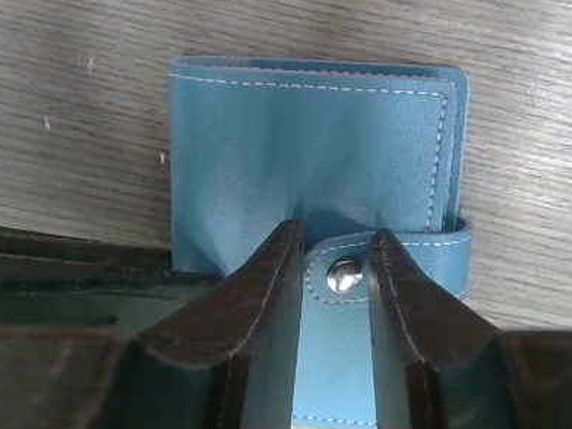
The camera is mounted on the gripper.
The z-distance from the camera to the card holder seen at (313, 151) is 5.7 inches.
Centering the tool tip on the card holder seen at (313, 151) calls for a sideways translation of 0.2 inches to the left.
